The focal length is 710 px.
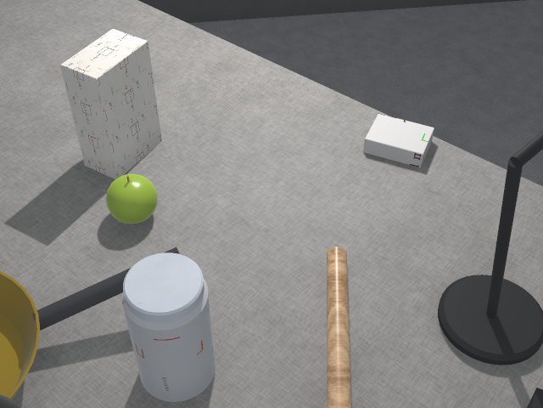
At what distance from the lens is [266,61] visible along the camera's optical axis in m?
1.200

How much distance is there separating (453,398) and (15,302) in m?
0.496

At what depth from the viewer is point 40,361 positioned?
2.560 ft

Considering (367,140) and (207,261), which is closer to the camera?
(207,261)

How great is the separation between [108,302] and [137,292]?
0.656 feet

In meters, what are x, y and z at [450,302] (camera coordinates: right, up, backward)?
(0.206, -0.113, -0.816)

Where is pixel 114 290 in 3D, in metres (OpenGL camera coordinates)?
(-0.174, -0.095, -0.782)

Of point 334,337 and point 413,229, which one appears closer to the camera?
point 334,337

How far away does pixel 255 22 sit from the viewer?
3.100 metres

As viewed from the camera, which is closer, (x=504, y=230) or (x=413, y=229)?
(x=504, y=230)

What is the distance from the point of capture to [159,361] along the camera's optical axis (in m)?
0.687

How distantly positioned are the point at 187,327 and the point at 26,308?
0.770 feet

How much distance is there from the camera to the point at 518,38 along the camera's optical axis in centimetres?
300.7

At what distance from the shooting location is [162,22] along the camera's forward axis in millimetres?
1290

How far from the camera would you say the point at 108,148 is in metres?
0.950

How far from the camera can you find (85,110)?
92.4 centimetres

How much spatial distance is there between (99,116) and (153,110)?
0.107 m
